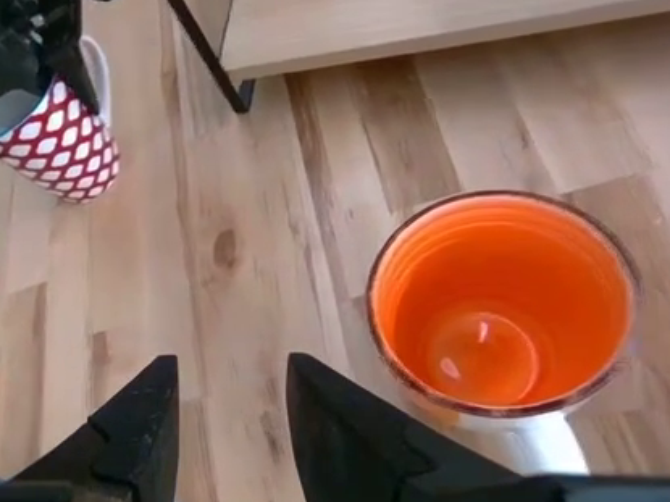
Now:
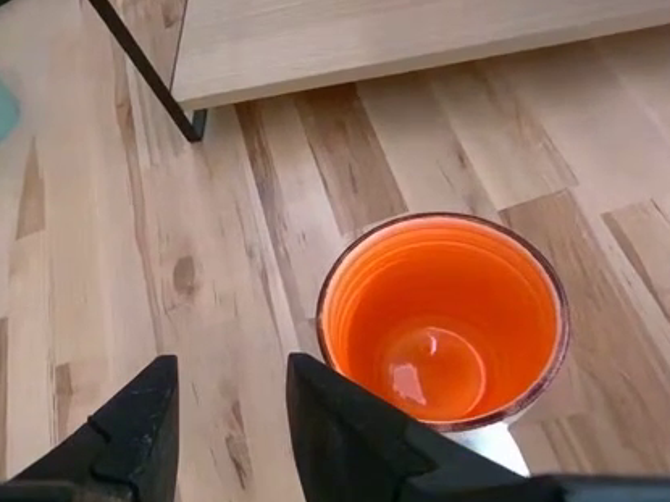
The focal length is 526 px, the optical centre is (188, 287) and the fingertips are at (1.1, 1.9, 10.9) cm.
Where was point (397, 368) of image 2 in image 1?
[445, 351]
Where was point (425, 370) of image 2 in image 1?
[474, 355]
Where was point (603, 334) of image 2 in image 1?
out of view
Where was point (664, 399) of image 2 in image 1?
out of view
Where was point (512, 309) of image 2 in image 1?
[576, 297]
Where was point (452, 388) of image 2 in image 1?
[503, 374]
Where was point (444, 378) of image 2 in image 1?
[495, 364]
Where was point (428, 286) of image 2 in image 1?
[484, 269]
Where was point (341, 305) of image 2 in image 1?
[390, 285]
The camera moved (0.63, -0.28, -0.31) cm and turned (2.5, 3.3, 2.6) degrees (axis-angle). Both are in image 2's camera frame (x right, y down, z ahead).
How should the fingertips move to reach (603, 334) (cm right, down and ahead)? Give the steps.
Match in image 1: out of view, so can't triangulate
Depth ≈ 26.1 cm
Right of the camera ≈ 20.9 cm
Down from the camera ≈ 2.4 cm
Offset = (right, down, depth) - fingertips = (20.9, 2.4, 26.1) - (1.1, 1.9, 10.9) = (19.8, 0.5, 15.2) cm
Would the fingertips close on that exact spot? no
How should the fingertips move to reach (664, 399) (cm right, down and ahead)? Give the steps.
Match in image 1: out of view, so can't triangulate
Depth ≈ 24.2 cm
Right of the camera ≈ 22.2 cm
Down from the camera ≈ 5.2 cm
Offset = (right, down, depth) - fingertips = (22.2, 5.2, 24.2) - (1.1, 1.9, 10.9) = (21.1, 3.3, 13.3) cm
Would the fingertips close on that exact spot? no
